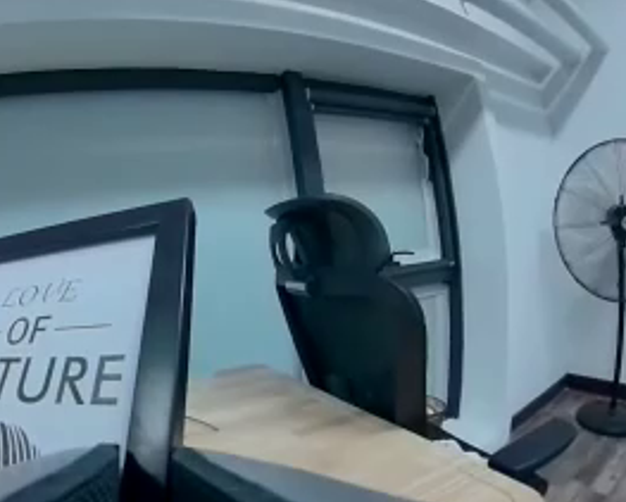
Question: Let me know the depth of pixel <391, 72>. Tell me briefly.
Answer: The estimated depth of pixel <391, 72> from the camera is 163.3 centimetres.

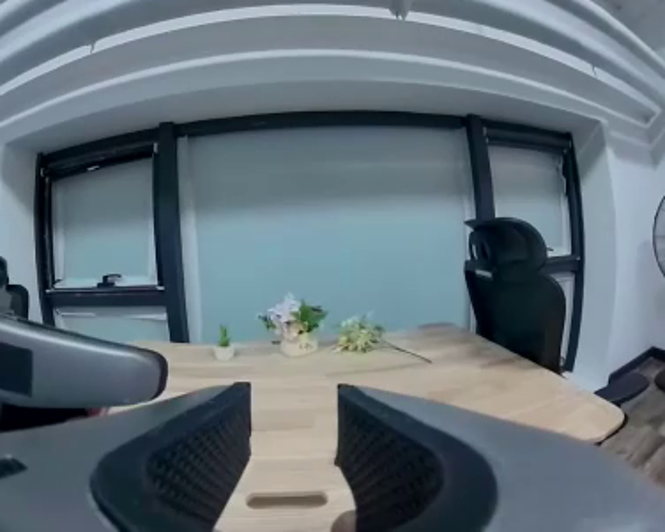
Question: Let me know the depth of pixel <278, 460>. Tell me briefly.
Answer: The estimated depth of pixel <278, 460> from the camera is 39.5 centimetres.

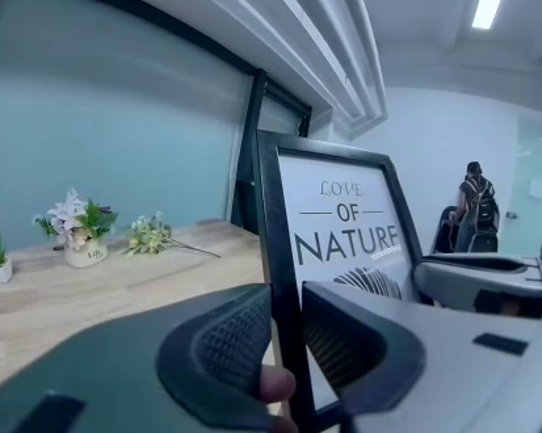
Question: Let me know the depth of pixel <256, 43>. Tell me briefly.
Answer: The estimated depth of pixel <256, 43> from the camera is 88.9 centimetres.

